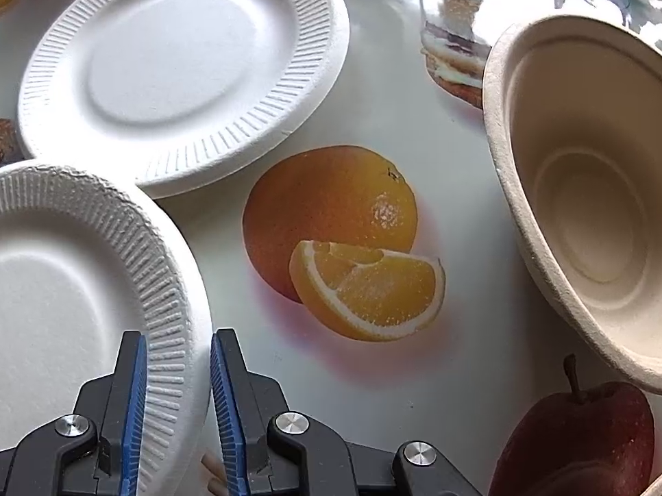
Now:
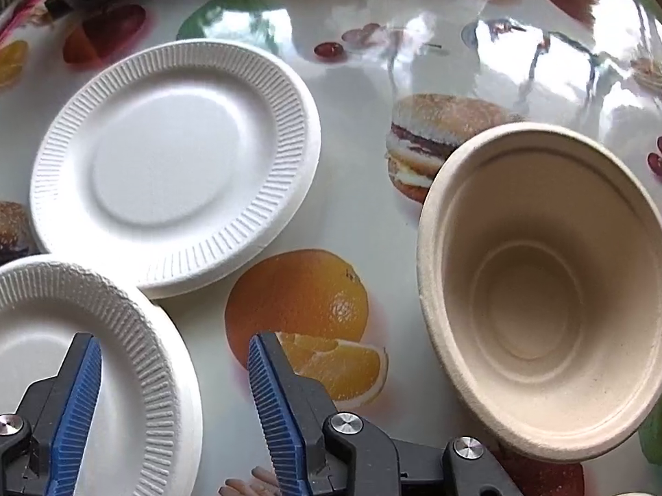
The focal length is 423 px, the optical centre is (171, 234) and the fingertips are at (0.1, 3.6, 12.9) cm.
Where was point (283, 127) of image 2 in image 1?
[305, 21]
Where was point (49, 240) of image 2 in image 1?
[37, 146]
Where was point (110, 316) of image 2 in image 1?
[107, 224]
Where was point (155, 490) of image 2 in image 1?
[158, 442]
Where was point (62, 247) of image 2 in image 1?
[50, 152]
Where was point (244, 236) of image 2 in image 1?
[264, 124]
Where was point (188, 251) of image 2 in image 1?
[197, 144]
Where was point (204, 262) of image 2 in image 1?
[216, 153]
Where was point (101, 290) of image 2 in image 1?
[97, 194]
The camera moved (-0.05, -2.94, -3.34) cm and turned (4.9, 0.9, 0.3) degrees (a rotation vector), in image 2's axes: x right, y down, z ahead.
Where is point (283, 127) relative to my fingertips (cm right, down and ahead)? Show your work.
In image 1: (305, 21)
Lens distortion: too large to triangulate
Estimated depth ≈ 21.2 cm
Right of the camera ≈ 5.9 cm
Down from the camera ≈ -5.6 cm
From the fingertips = (right, down, depth) - fingertips = (5.9, -5.6, 21.2) - (0.1, 3.6, 12.9) = (5.8, -9.2, 8.3) cm
Is that point where the fingertips would close? no
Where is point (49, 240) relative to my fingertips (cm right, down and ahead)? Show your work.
In image 1: (37, 146)
Lens distortion: too large to triangulate
Estimated depth ≈ 23.1 cm
Right of the camera ≈ -6.8 cm
Down from the camera ≈ 0.4 cm
From the fingertips = (right, down, depth) - fingertips = (-6.8, 0.4, 23.1) - (0.1, 3.6, 12.9) = (-6.9, -3.2, 10.2) cm
Is that point where the fingertips would close? no
